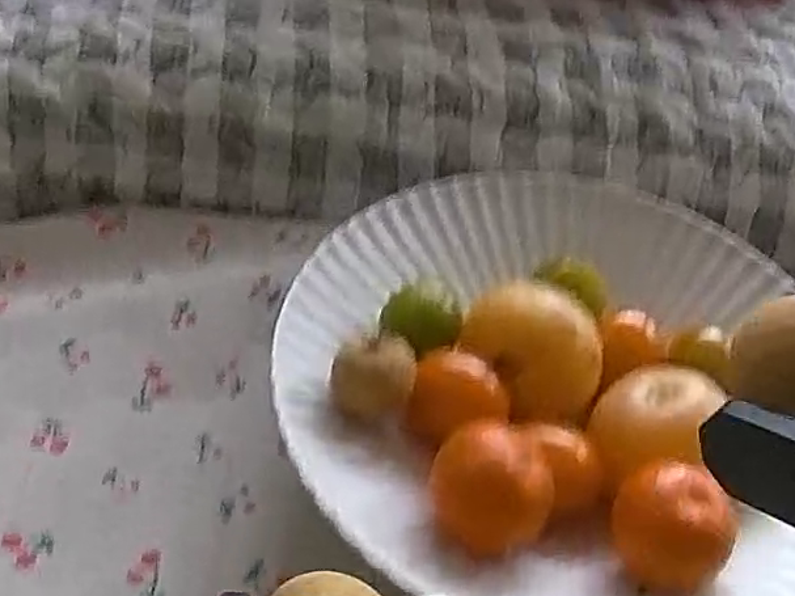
I need the width of the yellow fruit @ (532, 330). I need it in m. Leave out the unit. 0.051
Identify whichever of the cherry-print cloth and the grey checked quilt @ (139, 46) lies farther from the camera. grey checked quilt
Quick check: how far is the white ribbed plate @ (474, 229) from the grey checked quilt @ (139, 46) in m? Leave out the unit. 0.160
